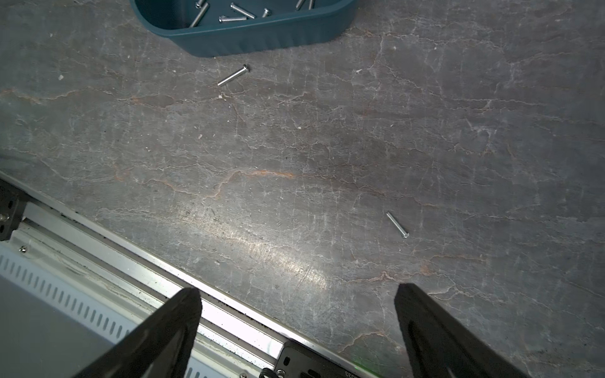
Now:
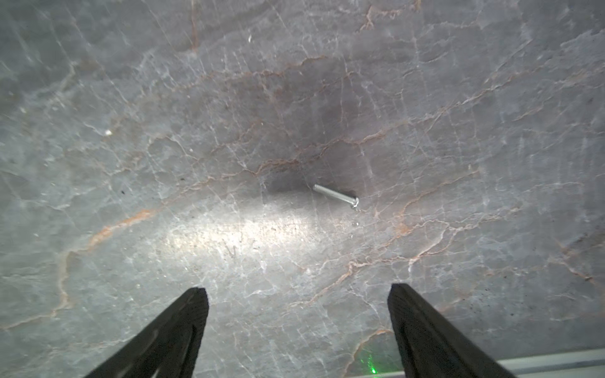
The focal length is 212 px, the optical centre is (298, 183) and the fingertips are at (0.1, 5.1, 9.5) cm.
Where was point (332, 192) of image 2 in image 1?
[395, 222]
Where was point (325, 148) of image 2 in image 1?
[402, 196]
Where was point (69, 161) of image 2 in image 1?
[272, 129]
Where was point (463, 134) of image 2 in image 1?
[484, 233]
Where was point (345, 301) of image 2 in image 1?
[368, 296]
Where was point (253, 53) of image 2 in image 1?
[390, 132]
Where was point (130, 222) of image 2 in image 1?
[279, 174]
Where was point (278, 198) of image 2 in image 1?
[362, 208]
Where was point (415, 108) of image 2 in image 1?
[461, 204]
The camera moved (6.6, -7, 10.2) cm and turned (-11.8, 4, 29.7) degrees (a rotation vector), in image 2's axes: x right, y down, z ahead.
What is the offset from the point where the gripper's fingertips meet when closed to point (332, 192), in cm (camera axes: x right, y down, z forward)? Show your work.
Same point in image 1: (395, 222)
Lens distortion: small
With the camera's turn undone = (395, 222) rotated by (11.8, -4, -29.7) degrees = (374, 131)
Shift in y = 131 − 192 = -61 px
Pixels from centre = 131 − 183 = -52 px
Depth = (focal length × move down − pixels from centre × move ahead) ÷ shift = (212 × (-7) − (-52) × 10.2) ÷ (-61) = (-1484 − (-530.4)) ÷ (-61) = -953.6 ÷ (-61) = 15.6 cm
Right of the camera = (x − centre x) × depth ÷ focal length = (332 − 298) × 15.6 ÷ 212 = 2.5 cm
Down from the camera = (y − centre y) × depth ÷ focal length = (192 − 183) × 15.6 ÷ 212 = 0.7 cm
Offset = (right, down, depth) − fingertips = (2.5, 0.7, 15.6) − (0.1, 5.1, 9.5) = (2.4, -4.4, 6.1) cm
Between the fingers? no
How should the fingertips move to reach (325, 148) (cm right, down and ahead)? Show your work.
Same point in image 1: (402, 196)
Lens distortion: small
With the camera's turn undone = (402, 196) rotated by (11.8, -4, -29.7) degrees = (370, 104)
Shift in x = 370 − 325 = 45 px
Pixels from centre = 370 − 298 = 72 px
Depth = (focal length × move right − pixels from centre × move ahead) ÷ shift = (212 × 6.6 − 72 × 10.2) ÷ 45 = (1399.2 − 734.4) ÷ 45 = 664.8 ÷ 45 = 14.8 cm
Right of the camera = (x − centre x) × depth ÷ focal length = (325 − 298) × 14.8 ÷ 212 = 1.9 cm
Down from the camera = (y − centre y) × depth ÷ focal length = (148 − 183) × 14.8 ÷ 212 = -2.4 cm
Offset = (right, down, depth) − fingertips = (1.9, -2.4, 14.8) − (0.1, 5.1, 9.5) = (1.8, -7.5, 5.3) cm
Between the fingers? no
